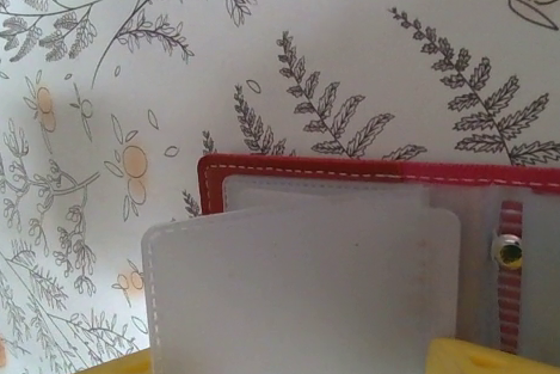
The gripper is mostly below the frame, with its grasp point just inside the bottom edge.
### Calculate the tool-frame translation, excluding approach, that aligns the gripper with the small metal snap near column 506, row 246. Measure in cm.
3.8 cm to the right / 2.2 cm up

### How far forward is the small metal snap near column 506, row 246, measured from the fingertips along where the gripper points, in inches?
0.3 in

